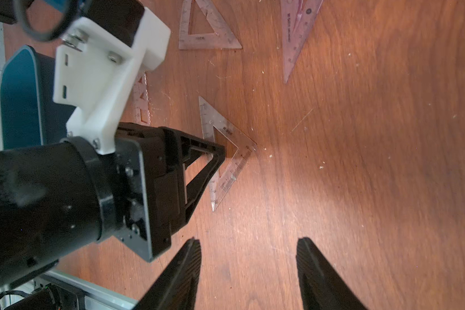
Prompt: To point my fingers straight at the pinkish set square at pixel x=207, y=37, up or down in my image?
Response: Up

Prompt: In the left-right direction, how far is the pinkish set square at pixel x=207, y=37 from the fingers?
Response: 4.9 cm to the left

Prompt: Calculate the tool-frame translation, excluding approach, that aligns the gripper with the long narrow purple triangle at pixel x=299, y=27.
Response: 3.8 cm to the right; 9.7 cm up

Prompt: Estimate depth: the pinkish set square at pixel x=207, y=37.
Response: 20.3 cm

